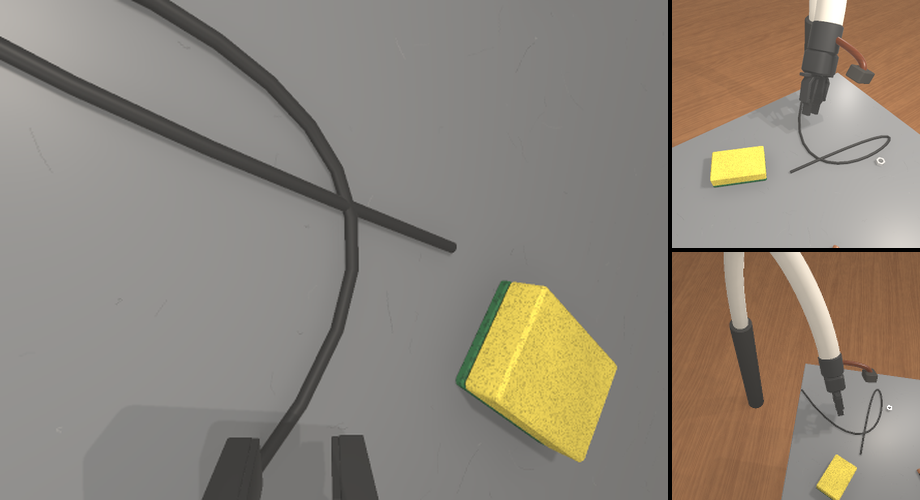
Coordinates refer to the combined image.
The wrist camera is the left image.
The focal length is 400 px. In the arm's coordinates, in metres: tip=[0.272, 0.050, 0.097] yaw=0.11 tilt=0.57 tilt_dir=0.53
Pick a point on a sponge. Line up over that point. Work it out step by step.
Sponge: at (539, 369)
Spot straight below the gripper: (242, 397)
Gap right in the picture ≈ 0.159 m
Gap up in the picture ≈ -0.012 m, after correcting for the viewing angle (in raw pixels, the point is above the landing spot)
Picture right, in the arm's axes = (cos(yaw), sin(yaw)) = (cos(0.11), sin(0.11)) = (0.994, 0.110)
Picture up, in the arm's axes = (-sin(yaw), cos(yaw)) = (-0.110, 0.994)
Move = gap right × picture right + gap up × picture up = 0.159 × (0.994, 0.110) + (-0.012) × (-0.110, 0.994) = (0.159, 0.006) m
Target = tip + move = (0.272, 0.050) + (0.159, 0.006) = (0.431, 0.056) m
Distance to move = √(0.159² + 0.006²) = 0.159 m
Lined up before moving (within 0.02 m)? 0.159 ≥ 0.02, so no
